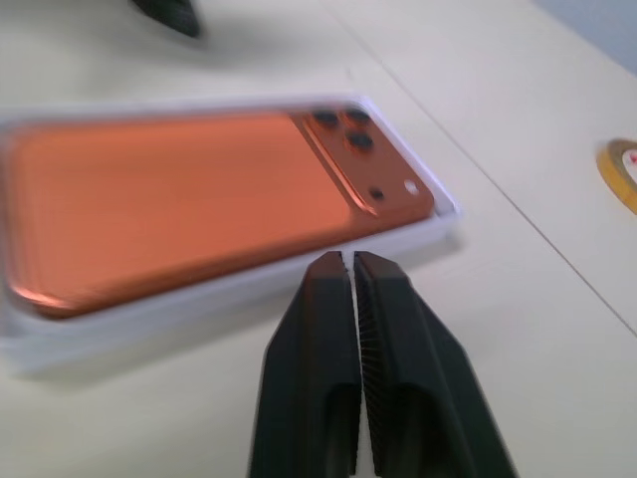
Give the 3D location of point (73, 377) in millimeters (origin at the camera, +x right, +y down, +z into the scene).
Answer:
(-69, 40, 112)

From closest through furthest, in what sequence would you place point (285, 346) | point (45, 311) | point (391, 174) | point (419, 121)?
point (285, 346)
point (45, 311)
point (391, 174)
point (419, 121)

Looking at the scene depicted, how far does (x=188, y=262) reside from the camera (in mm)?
118

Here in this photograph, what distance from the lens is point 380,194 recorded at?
0.175m

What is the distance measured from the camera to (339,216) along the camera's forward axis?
0.155 m

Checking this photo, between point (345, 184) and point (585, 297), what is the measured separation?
13.8 centimetres

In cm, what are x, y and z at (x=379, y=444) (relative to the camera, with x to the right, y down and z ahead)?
(1.1, 3.5, 6.5)

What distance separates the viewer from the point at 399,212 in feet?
0.561

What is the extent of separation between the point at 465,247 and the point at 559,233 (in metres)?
0.075

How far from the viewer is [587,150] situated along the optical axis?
12.12 inches

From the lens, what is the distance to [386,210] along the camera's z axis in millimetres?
167

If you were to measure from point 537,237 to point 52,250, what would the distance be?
0.227m

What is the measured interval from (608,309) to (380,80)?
20.1 centimetres

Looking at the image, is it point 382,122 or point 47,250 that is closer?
point 47,250

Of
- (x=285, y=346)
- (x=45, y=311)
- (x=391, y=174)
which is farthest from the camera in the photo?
(x=391, y=174)

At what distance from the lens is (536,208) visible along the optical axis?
237mm

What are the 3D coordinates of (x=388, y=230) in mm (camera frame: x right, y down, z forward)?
(32, -3, 167)

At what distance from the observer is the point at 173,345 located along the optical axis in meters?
0.122

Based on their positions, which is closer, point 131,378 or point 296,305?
point 296,305

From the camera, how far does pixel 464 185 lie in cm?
22.9

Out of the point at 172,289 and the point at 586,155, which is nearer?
the point at 172,289

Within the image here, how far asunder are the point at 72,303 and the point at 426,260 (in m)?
0.140
